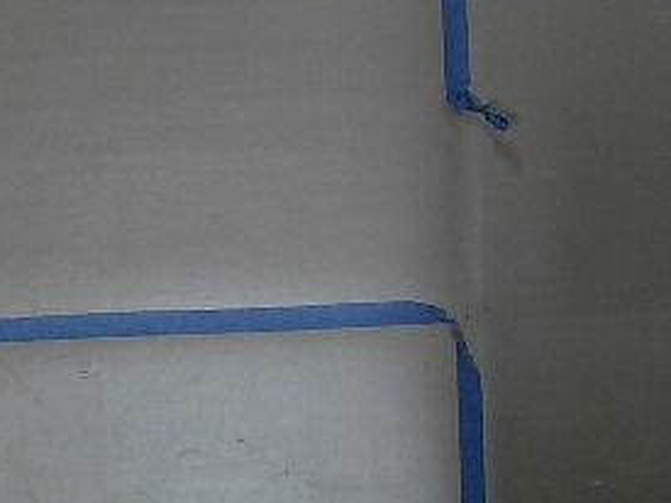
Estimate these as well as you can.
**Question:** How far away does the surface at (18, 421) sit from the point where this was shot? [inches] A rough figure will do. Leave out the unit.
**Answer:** 19

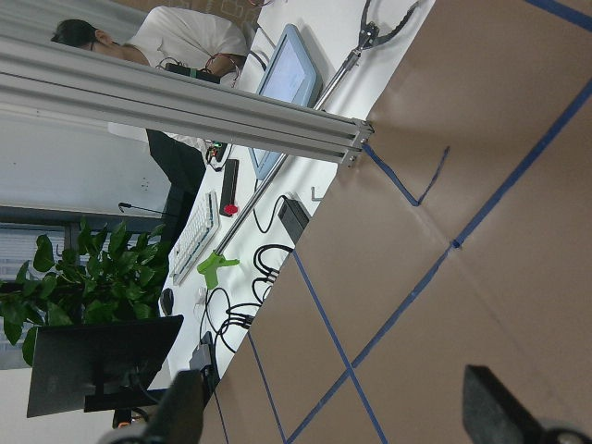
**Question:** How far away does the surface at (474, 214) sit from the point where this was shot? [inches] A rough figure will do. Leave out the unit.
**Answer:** 18

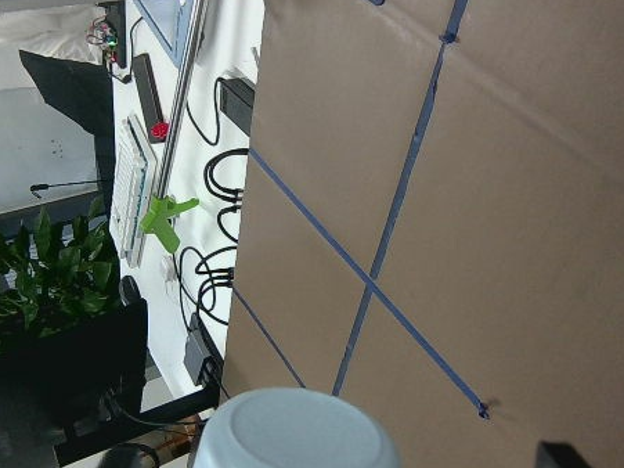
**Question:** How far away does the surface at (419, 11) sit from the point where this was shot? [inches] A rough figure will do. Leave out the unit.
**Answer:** 19

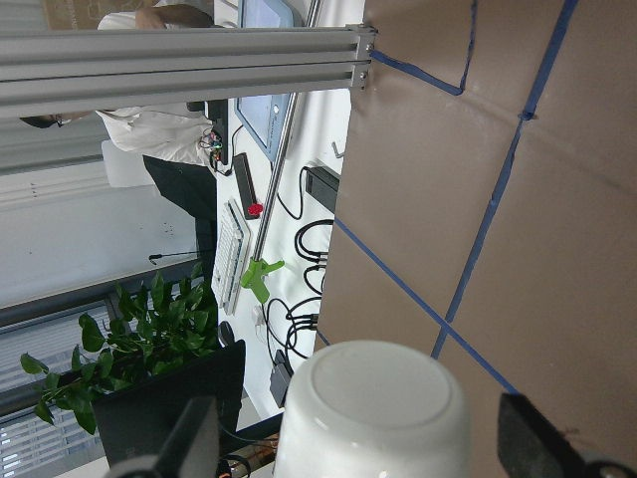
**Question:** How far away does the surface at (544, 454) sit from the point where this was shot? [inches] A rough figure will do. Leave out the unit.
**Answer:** 4

